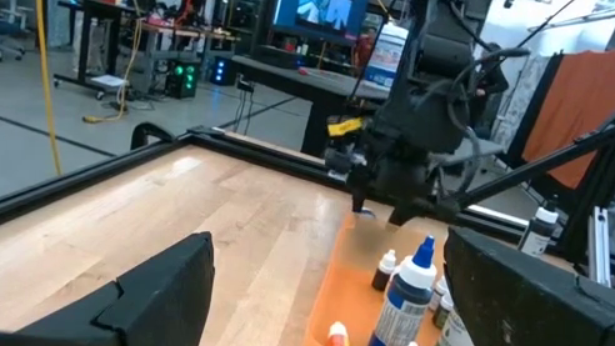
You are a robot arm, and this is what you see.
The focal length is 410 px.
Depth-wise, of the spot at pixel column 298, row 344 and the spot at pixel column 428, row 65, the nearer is the spot at pixel column 298, row 344.
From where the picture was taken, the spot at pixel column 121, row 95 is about 3.68 m away.
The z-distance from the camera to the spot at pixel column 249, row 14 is 4.77 m.
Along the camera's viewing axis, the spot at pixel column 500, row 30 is 4.61 m out.
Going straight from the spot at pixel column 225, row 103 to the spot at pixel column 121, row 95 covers 1.44 m.
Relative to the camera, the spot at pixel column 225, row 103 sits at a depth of 4.91 m.
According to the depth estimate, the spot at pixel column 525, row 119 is 5.14 m from the camera.
